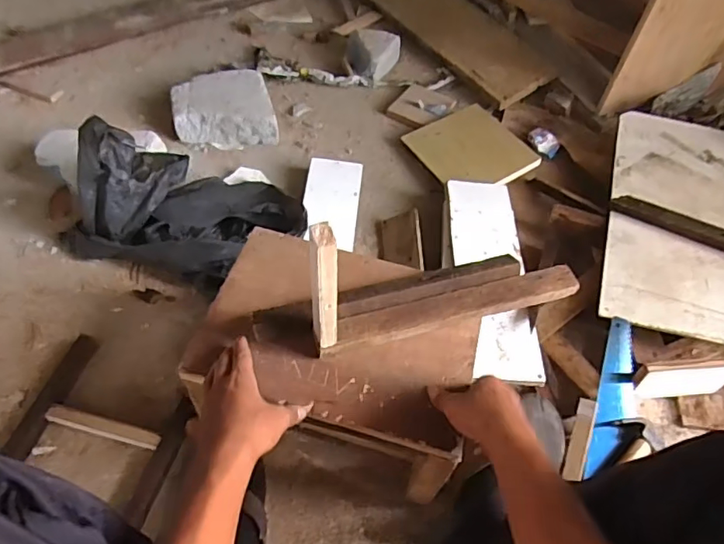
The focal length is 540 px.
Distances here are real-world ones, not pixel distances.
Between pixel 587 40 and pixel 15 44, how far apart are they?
1.331m

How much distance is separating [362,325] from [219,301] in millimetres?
172

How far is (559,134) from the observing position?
113.3cm

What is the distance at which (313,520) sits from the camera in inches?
27.88

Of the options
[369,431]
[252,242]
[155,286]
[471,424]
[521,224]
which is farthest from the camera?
[521,224]

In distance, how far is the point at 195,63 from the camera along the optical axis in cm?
127.4

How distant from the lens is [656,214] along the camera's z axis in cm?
95.2

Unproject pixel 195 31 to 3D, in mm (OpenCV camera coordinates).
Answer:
(-413, -594, 1329)

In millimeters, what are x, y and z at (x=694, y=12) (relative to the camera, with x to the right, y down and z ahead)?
(654, -511, 1059)

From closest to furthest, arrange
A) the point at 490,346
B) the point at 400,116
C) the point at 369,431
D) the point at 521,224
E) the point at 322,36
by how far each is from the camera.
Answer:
the point at 369,431 < the point at 490,346 < the point at 521,224 < the point at 400,116 < the point at 322,36

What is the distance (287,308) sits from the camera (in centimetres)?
61.5

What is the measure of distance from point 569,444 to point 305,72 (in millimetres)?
950

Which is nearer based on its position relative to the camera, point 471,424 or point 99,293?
point 471,424

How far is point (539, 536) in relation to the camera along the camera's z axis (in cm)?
37.4

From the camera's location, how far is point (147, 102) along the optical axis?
1169 mm

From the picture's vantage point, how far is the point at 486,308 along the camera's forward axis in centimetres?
65.5

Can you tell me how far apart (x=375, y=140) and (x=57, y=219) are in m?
0.632

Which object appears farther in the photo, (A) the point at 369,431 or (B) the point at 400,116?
(B) the point at 400,116

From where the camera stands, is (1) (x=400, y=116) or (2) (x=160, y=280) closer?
(2) (x=160, y=280)

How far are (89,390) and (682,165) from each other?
1104 mm

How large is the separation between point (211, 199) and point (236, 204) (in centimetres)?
4.4

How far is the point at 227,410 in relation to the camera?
1.572 ft

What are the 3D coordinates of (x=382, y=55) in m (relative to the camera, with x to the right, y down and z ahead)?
(0.048, -0.499, 1.241)
